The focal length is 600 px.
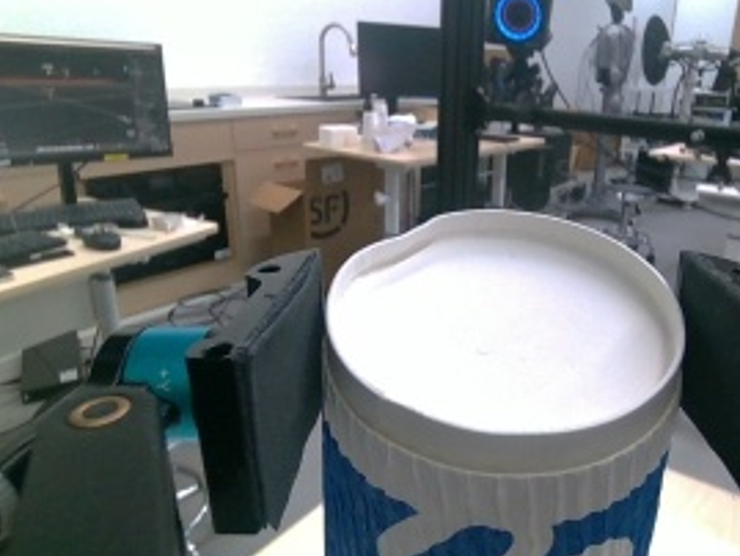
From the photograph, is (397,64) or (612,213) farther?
(612,213)

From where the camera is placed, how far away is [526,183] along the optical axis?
4014 mm

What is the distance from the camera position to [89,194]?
244.8 cm

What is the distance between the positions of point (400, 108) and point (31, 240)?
87.67 inches

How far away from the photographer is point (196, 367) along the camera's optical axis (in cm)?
7.5

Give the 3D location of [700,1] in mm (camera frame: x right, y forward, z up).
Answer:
(2664, 4534, 2243)

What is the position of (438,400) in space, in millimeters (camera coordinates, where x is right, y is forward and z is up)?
(10, 81, -17)

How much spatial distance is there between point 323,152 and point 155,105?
2.589 feet

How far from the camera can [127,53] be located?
69.69 inches

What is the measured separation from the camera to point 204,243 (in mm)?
2890

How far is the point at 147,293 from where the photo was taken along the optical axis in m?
2.72

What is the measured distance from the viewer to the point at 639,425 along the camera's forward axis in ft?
0.25

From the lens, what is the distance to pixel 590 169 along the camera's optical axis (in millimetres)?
4485

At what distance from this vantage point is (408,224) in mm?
2492

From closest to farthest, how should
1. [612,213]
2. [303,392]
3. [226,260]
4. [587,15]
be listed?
[303,392], [226,260], [612,213], [587,15]

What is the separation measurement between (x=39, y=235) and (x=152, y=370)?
169.7cm

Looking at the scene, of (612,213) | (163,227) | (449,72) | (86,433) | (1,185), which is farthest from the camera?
(612,213)

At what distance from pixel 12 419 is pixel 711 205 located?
214.0 centimetres

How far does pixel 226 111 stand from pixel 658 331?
112.84 inches

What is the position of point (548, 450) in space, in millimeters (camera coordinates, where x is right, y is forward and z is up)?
(23, 73, -22)

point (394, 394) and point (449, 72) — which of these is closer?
point (394, 394)

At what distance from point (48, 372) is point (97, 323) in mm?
311

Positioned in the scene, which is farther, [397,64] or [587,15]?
[587,15]
